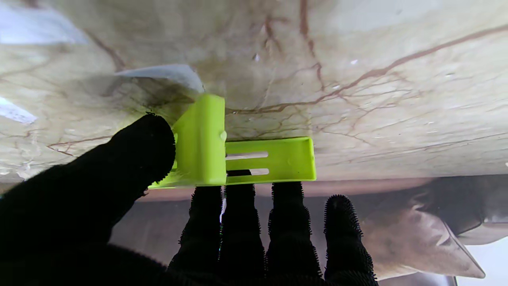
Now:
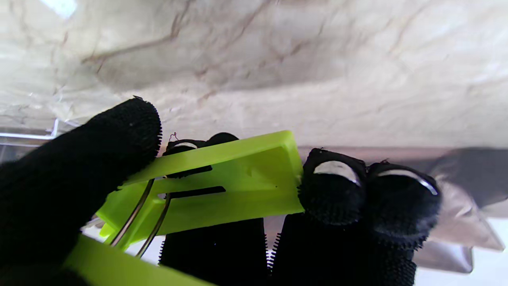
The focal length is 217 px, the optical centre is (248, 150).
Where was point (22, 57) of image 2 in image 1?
out of view
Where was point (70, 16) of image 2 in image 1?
[31, 122]
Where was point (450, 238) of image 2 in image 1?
[434, 268]
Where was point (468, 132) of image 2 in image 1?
[435, 169]
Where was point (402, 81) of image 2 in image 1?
[364, 147]
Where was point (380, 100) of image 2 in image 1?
[348, 156]
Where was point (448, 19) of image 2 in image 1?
[393, 117]
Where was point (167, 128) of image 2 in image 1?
hidden
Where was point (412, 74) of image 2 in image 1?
[372, 143]
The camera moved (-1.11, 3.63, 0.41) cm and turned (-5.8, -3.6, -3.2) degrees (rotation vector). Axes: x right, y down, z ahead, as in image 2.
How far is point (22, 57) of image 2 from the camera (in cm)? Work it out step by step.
Match in image 1: out of view, so can't triangulate
Depth ≈ 14.7 cm
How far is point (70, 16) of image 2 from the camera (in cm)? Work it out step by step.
Match in image 1: (31, 122)
Lens distortion: small
Without the rotation = (31, 122) rotated by (5.8, 3.6, 3.2) degrees = (55, 90)
Disparity in y = 90 − 16 = 74 px
Pixels from centre = 90 − 150 = -60 px
Depth = (focal length × move down − pixels from centre × move ahead) / disparity = (217 × 3.63 − (-60) × 0.41) / 74 = (787.71 − (-24.6)) / 74 = 812.31 / 74 = 11.0 cm
